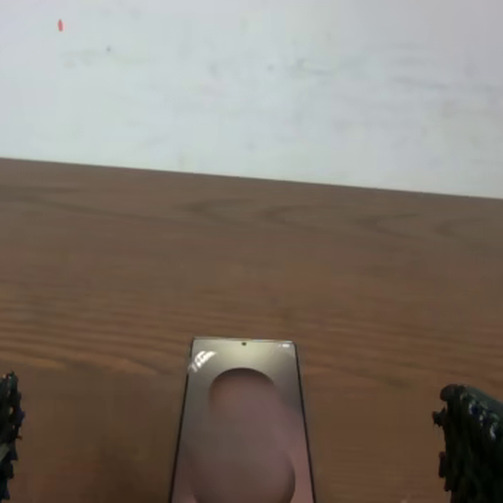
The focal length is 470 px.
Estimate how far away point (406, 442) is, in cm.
28.5
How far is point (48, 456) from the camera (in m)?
0.255
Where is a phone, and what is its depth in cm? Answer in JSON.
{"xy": [244, 465], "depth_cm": 26.2}
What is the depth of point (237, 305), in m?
0.383
